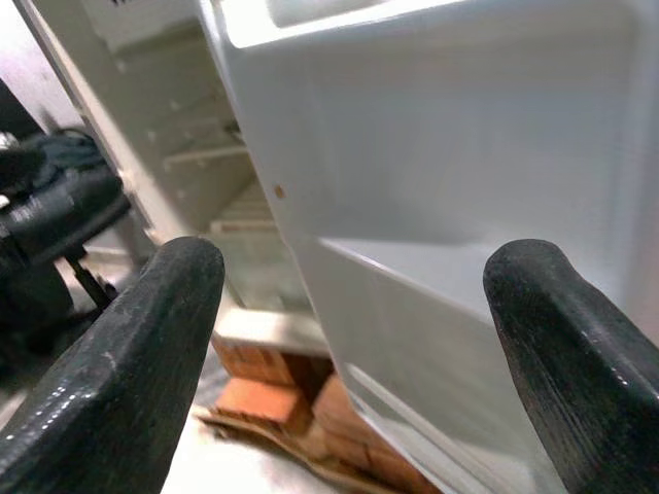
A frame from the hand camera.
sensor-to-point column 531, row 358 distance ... 82 mm
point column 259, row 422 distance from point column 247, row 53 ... 862 mm
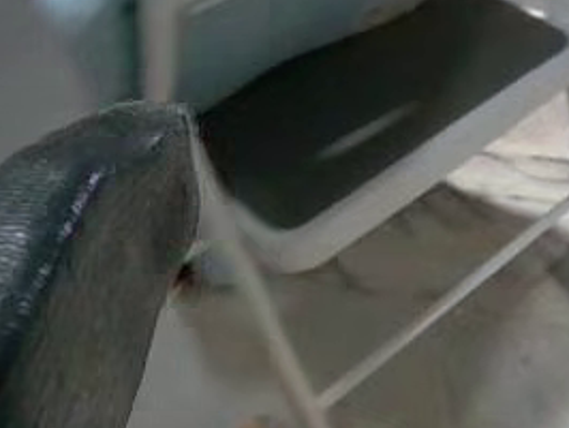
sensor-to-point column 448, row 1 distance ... 900 mm
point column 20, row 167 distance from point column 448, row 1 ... 875 mm
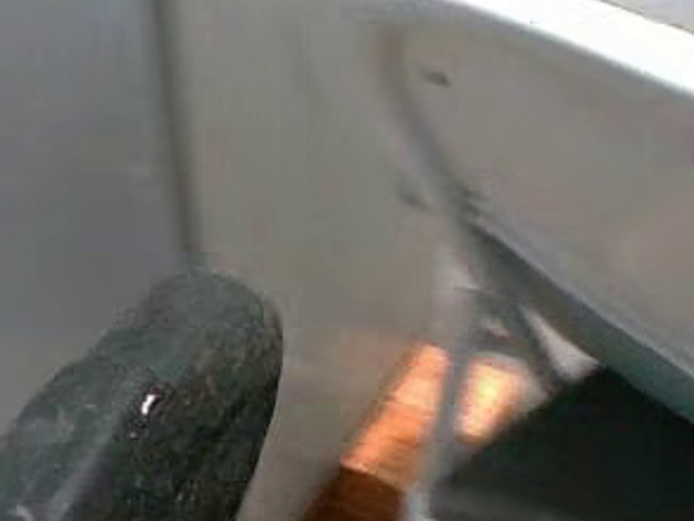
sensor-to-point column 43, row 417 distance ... 73 mm
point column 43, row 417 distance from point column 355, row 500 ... 859 mm
